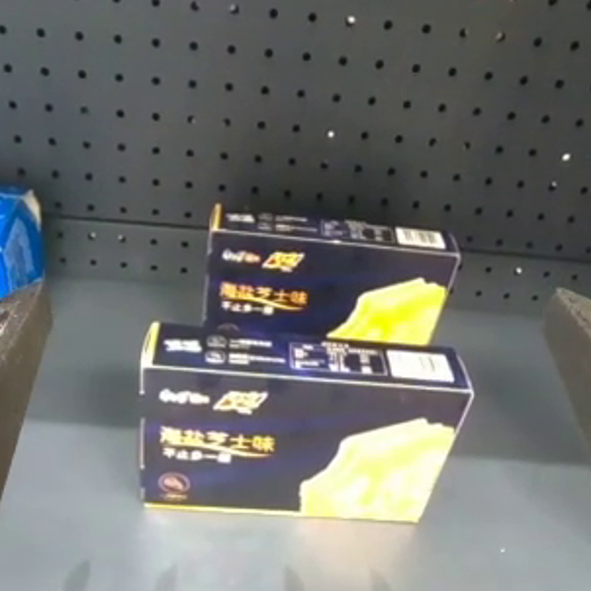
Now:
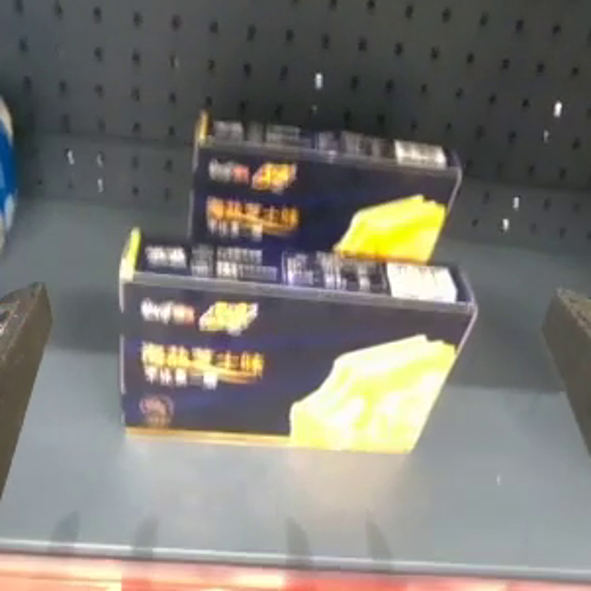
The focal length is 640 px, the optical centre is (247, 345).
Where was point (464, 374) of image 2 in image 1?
[466, 446]
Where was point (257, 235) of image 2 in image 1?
[268, 315]
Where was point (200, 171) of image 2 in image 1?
[214, 257]
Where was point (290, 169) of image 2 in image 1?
[298, 256]
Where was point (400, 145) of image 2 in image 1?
[401, 231]
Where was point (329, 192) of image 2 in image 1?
[335, 276]
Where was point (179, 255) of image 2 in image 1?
[194, 347]
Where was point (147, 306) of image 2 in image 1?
[166, 394]
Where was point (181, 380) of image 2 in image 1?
[196, 457]
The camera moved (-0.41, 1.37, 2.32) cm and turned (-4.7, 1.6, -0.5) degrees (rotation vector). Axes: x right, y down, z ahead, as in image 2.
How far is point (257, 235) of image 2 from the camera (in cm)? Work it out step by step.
Same point in image 1: (268, 315)
Lens distortion: small
Corrected for the turn = (268, 315) rotated by (4.7, -1.6, 0.5) degrees = (251, 262)
Parallax in y = 262 − 235 = 27 px
Pixels from centre = 262 − 345 = -83 px
Depth = (focal length × move down − pixels from centre × move ahead) / parallax = (640 × 1.37 − (-83) × 2.32) / 27 = (876.8 − (-192.56)) / 27 = 1069.36 / 27 = 39.6 cm
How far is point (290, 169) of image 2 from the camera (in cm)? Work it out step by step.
Same point in image 1: (298, 256)
Lens distortion: small
Corrected for the turn = (298, 256) rotated by (4.7, -1.6, 0.5) degrees = (282, 202)
Parallax in y = 202 − 169 = 33 px
Pixels from centre = 202 − 345 = -143 px
Depth = (focal length × move down − pixels from centre × move ahead) / parallax = (640 × 1.37 − (-143) × 2.32) / 33 = (876.8 − (-331.76)) / 33 = 1208.56 / 33 = 36.6 cm
